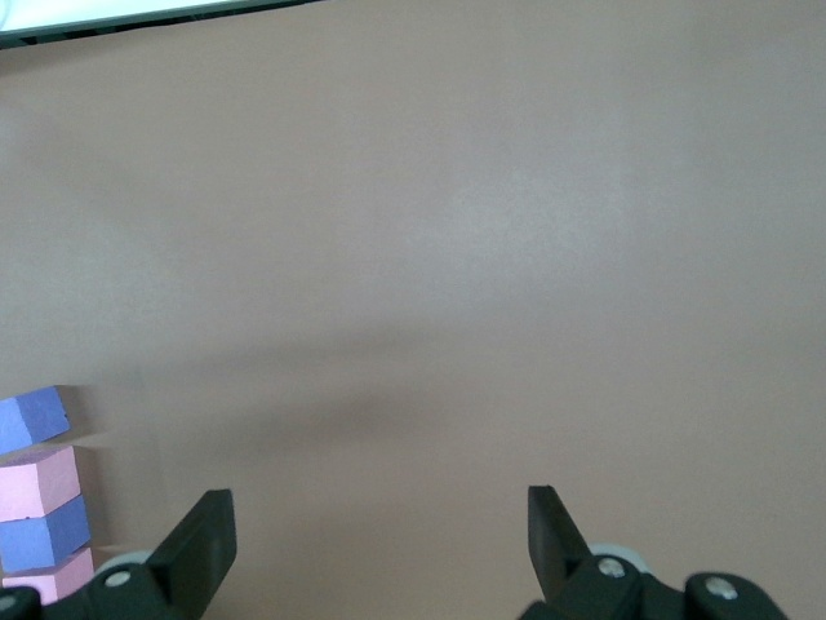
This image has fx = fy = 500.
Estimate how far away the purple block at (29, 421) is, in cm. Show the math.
True size: about 5.5 cm
Edge pixels: (22, 395), (35, 443)
Apparent size = sqrt((35 - 22)^2 + (443 - 395)^2) = 50 px
Distance = focal length * true size / apparent size = 500 * 5.5 / 50 = 55.0 cm
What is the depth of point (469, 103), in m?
0.565
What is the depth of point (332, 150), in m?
0.576
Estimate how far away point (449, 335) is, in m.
0.588
